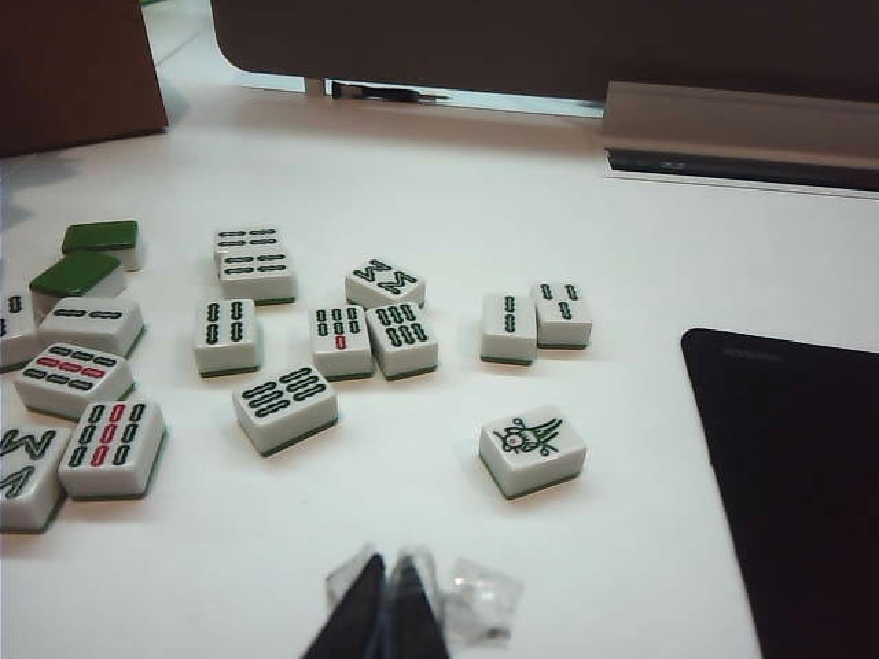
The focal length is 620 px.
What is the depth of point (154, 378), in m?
0.349
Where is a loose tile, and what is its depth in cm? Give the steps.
Pixel: (286, 408)
Edge pixels: (242, 428), (331, 387)
Size in pixels = sqrt((331 - 242)^2 + (428 - 387)^2) = 98 px
Actual size: about 4.7 cm
Distance from the camera = focal length * actual size / size in pixels = 620 * 4.7 / 98 = 29.7 cm
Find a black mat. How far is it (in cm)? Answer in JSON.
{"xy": [809, 467], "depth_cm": 32.6}
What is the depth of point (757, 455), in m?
0.329
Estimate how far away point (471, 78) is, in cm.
69.0
